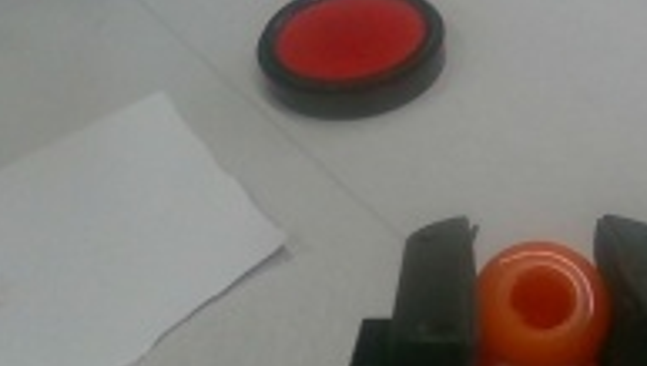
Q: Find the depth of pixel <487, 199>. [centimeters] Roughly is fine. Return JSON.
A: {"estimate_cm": 22}
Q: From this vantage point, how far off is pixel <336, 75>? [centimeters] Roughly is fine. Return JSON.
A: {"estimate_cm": 26}
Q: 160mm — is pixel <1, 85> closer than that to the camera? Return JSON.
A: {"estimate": false}
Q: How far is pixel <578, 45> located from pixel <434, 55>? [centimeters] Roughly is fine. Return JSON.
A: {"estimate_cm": 6}
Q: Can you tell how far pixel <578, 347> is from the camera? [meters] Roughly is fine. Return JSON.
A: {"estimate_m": 0.09}
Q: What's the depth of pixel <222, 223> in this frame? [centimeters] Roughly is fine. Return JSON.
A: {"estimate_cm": 24}
